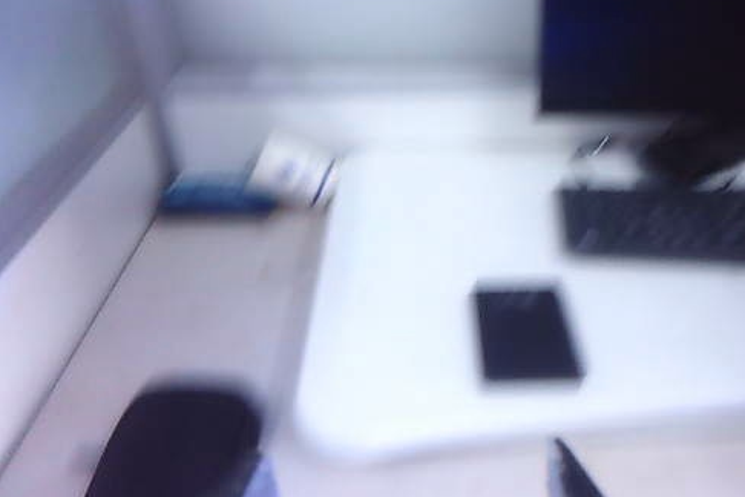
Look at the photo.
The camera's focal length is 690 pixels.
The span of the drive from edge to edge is 7.9 cm.
